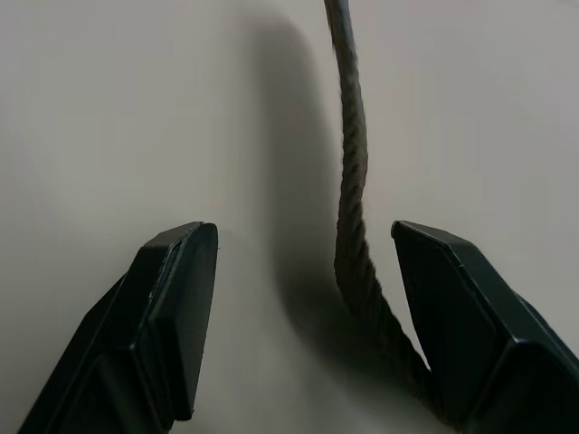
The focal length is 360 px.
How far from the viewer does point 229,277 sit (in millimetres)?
97

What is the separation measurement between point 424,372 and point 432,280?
0.020 meters

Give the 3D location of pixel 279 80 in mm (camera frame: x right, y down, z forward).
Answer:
(-3, -51, 132)

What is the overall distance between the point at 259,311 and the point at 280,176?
0.043m

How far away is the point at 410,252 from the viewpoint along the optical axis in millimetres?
82

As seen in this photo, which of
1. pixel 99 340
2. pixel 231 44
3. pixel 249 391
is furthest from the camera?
pixel 231 44

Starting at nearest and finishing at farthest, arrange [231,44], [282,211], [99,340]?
[99,340]
[282,211]
[231,44]

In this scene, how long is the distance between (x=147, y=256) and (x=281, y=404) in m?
0.049

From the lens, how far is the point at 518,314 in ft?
0.189

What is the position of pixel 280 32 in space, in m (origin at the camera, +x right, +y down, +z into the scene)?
(-0.003, -0.074, 0.142)

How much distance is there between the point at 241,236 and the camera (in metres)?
0.103

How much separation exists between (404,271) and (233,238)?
47mm

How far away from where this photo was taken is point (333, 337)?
94 millimetres

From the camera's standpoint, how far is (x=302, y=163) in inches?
4.62

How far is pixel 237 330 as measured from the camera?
91 mm

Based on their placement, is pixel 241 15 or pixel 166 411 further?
pixel 241 15

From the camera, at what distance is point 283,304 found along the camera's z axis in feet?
0.318

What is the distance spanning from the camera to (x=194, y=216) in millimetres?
104

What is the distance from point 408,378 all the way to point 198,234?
2.14 inches

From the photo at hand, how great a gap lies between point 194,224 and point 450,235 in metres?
0.057

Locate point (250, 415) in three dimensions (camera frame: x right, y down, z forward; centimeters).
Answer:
(-0.8, 4.7, 8.3)

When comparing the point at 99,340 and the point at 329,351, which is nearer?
the point at 99,340

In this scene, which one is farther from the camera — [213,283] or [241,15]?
[241,15]
